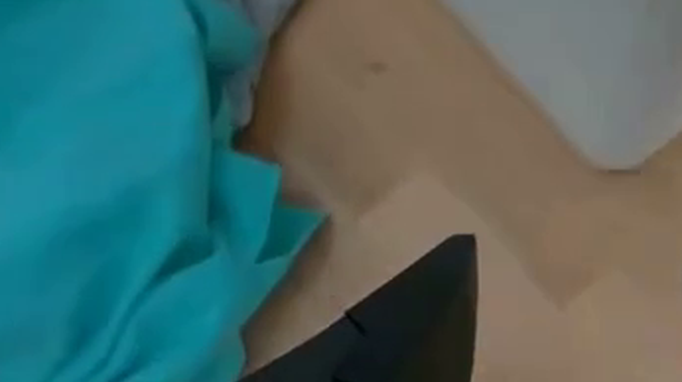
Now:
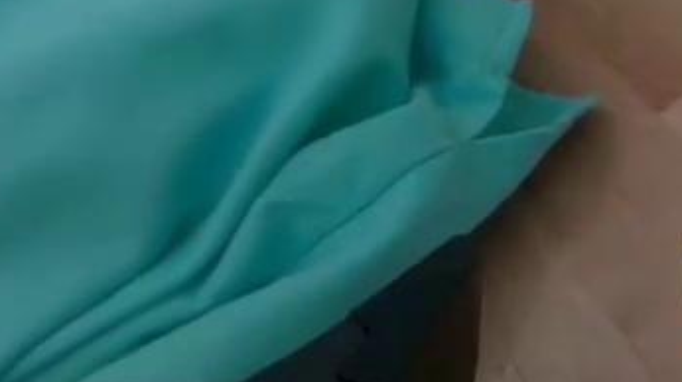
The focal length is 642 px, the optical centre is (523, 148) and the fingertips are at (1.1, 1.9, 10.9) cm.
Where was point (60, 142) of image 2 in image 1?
out of view
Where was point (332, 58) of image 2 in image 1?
[164, 236]
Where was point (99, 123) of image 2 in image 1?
[20, 297]
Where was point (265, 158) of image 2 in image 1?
[132, 297]
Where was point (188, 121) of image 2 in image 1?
[78, 285]
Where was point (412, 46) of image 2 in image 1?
[208, 207]
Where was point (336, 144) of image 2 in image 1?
[174, 283]
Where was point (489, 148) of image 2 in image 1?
[266, 268]
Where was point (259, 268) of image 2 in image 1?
[141, 353]
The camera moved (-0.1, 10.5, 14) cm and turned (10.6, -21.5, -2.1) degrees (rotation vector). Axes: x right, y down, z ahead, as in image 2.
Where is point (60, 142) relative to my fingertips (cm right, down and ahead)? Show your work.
Same point in image 1: out of view, so can't triangulate
Depth by eye ≈ 13.8 cm
Right of the camera ≈ -10.1 cm
Down from the camera ≈ -0.1 cm
Offset = (right, down, depth) - fingertips = (-10.1, -0.1, 13.8) - (1.1, 1.9, 10.9) = (-11.2, -2.0, 2.9) cm
Between the fingers? no
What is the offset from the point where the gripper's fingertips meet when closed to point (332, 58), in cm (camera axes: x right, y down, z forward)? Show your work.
Same point in image 1: (164, 236)
Lens distortion: small
Corrected for the turn = (164, 236) rotated by (-10.6, 21.5, 2.1) degrees = (424, 336)
Disparity in y = 336 - 58 = 278 px
Pixels from centre = 336 - 148 = 188 px
Depth = (focal length * move down - pixels from centre * move ahead) / disparity = (642 * 10.5 - 188 * 14) / 278 = (6741 - 2632) / 278 = 4109 / 278 = 14.8 cm
Right of the camera = (x - centre x) * depth / focal length = (332 - 523) * 14.8 / 642 = -4.4 cm
Down from the camera = (y - centre y) * depth / focal length = (58 - 148) * 14.8 / 642 = -2.1 cm
Offset = (right, down, depth) - fingertips = (-4.4, -2.1, 14.8) - (1.1, 1.9, 10.9) = (-5.5, -4.0, 3.9) cm
Between the fingers? no
